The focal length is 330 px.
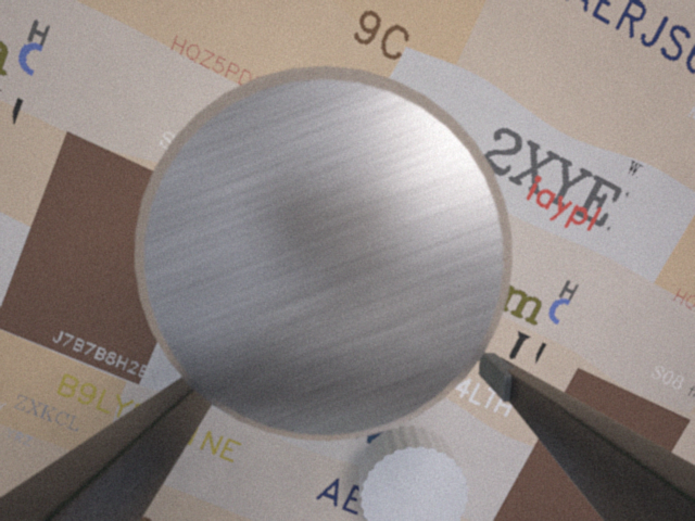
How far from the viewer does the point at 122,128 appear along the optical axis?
15.9cm

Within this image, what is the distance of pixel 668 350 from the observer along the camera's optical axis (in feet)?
0.605

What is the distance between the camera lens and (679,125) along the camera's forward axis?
6.71 inches

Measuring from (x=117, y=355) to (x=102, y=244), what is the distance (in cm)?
5.8

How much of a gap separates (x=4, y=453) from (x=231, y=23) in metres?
0.252

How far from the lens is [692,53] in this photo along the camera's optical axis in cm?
16.7

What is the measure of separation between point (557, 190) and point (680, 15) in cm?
10.3

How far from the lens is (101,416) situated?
0.175 meters

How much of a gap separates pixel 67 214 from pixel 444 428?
0.746ft

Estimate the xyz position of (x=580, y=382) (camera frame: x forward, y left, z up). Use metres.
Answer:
(0.185, -0.131, -0.069)

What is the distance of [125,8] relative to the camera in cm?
15.3

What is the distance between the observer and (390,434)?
7.04 inches

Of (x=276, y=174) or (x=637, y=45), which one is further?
(x=637, y=45)

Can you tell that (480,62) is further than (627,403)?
No

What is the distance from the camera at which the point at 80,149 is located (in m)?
0.160

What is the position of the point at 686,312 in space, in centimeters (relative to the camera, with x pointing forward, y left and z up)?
(18.2, -18.9, -2.9)

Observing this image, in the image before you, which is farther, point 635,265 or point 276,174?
point 635,265
